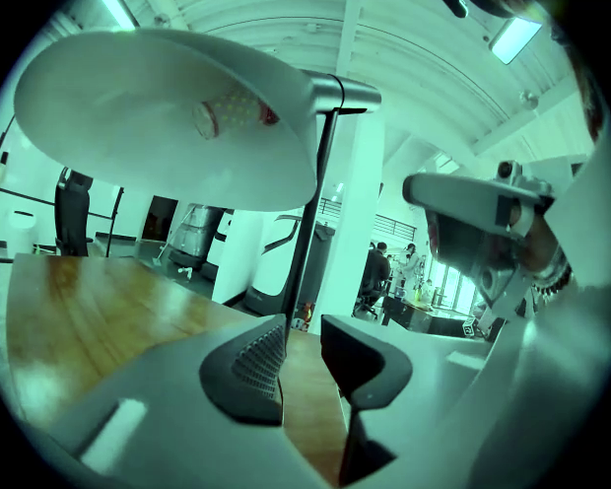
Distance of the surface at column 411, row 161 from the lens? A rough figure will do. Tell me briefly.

Roughly 4.7 m.

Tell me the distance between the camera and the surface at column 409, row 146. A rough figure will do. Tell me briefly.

Maybe 4.1 m.

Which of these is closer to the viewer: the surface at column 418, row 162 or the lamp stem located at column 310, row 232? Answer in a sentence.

The nearer one is the lamp stem located at column 310, row 232.

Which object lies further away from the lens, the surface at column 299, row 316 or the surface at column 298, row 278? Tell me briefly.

The surface at column 299, row 316 is more distant.

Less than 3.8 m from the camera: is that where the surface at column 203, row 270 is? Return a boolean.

true

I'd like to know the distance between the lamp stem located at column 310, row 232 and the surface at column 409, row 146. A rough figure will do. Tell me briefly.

Approximately 6.5 m.

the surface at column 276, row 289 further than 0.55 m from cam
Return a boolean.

true

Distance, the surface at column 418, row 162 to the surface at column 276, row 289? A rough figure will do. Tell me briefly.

My estimate is 6.9 m.

